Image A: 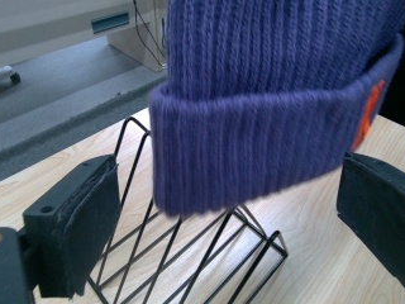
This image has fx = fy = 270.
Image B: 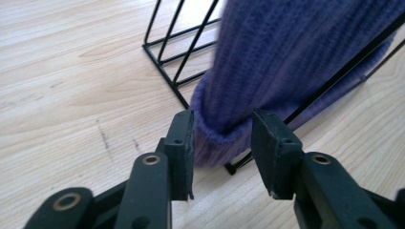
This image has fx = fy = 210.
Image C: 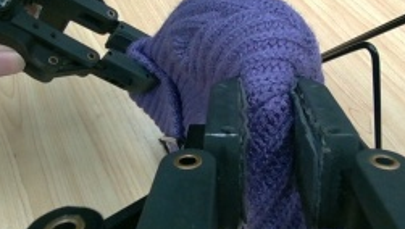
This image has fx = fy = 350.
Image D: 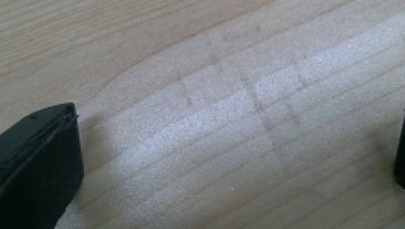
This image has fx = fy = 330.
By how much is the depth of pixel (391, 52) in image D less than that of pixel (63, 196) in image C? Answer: 21.3 cm
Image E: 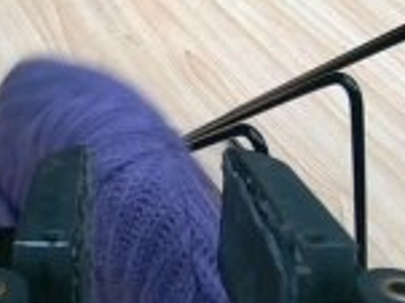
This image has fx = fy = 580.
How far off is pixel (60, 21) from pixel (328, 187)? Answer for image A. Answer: ~130.4 cm
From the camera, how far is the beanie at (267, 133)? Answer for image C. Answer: ~9.5 cm
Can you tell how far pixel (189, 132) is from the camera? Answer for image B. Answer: ~8.6 cm
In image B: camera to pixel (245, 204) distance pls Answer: ~15.1 cm
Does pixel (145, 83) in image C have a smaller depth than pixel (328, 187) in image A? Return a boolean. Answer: true
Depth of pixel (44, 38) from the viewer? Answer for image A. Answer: ~118.9 cm
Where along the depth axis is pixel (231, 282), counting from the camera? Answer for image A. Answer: ~31.3 cm
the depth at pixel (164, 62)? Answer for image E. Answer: ~39.2 cm
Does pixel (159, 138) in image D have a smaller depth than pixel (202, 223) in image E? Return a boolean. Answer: true
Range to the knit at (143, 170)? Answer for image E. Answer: ~13.2 cm
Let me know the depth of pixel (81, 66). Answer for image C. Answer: ~21.3 cm
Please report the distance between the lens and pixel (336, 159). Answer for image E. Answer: ~36.5 cm
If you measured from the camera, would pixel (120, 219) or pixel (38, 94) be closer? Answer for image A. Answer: pixel (120, 219)
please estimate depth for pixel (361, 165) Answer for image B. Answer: ~17.5 cm
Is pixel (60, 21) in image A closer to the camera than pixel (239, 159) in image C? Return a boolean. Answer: false
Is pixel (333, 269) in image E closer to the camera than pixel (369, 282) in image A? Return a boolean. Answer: true
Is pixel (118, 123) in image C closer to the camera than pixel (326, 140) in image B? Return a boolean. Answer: false
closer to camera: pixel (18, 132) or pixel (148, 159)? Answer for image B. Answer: pixel (148, 159)
